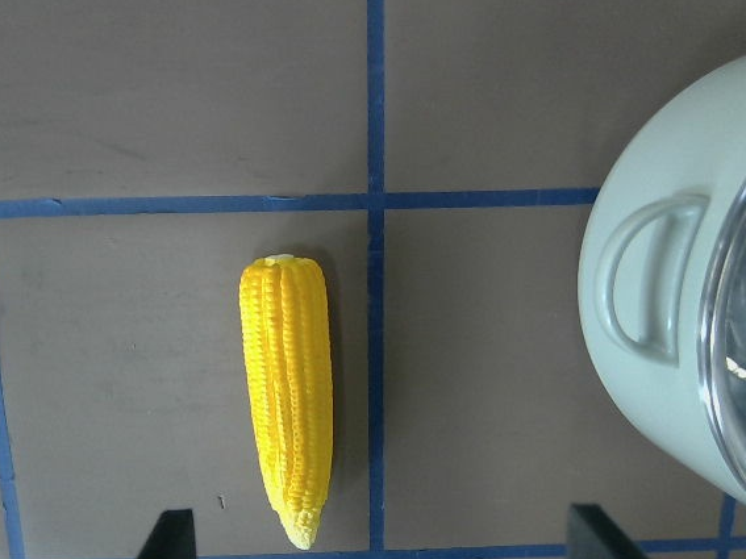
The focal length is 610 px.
**Tapping the corn on its right side as the camera sees it: will that move the corn away from the lid?**
Yes

**Which piece, right or left, would the corn land in if the picture were sliced top to bottom at a point between the lid and the corn?**
Left

